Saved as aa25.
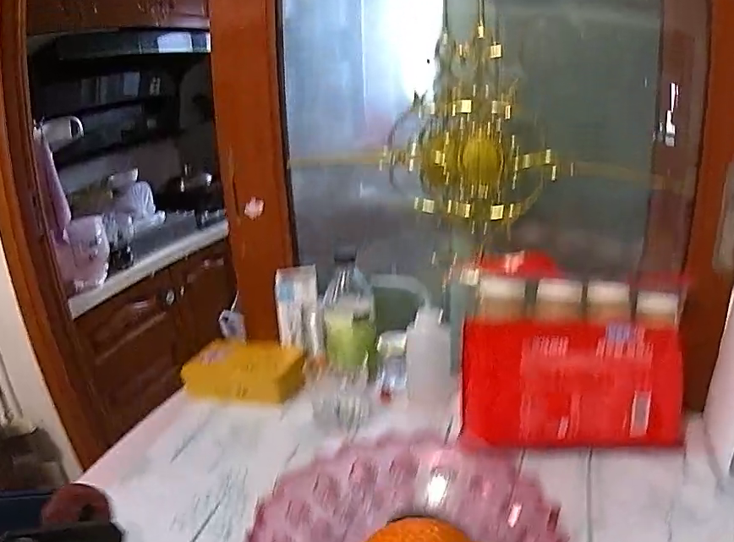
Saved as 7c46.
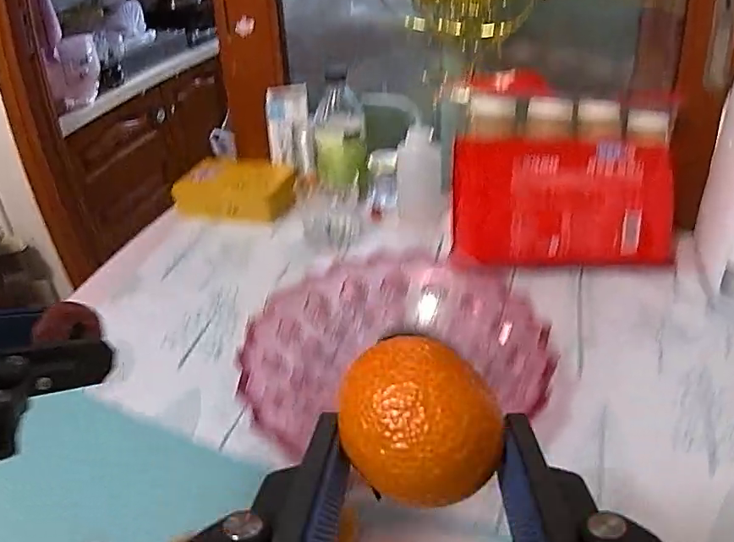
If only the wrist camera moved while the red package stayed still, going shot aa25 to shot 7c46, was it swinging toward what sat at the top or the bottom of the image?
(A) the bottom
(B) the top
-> A
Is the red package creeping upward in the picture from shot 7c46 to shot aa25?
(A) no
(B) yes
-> A
